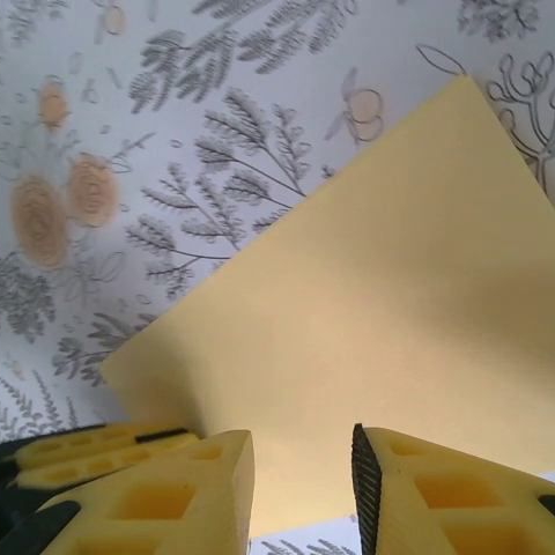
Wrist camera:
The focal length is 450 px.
Prompt: In 3D, how far are the fingertips from the yellow paper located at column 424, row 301? Answer in a sentence.
Response: Distance is 55 mm.

